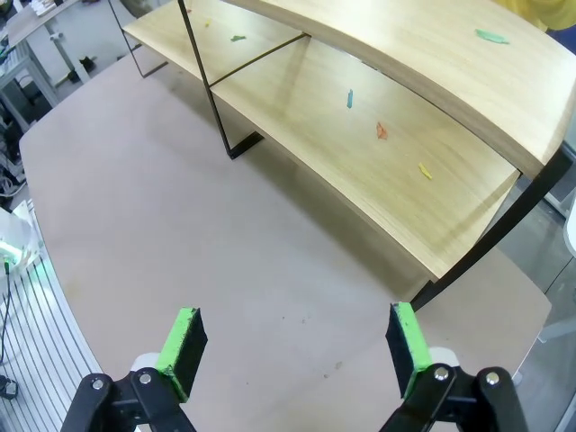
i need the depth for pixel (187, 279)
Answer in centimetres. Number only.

47.9

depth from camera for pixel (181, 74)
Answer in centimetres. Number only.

72.5

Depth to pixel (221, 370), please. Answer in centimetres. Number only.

41.3

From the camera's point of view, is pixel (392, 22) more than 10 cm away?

yes

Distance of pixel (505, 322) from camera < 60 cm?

yes

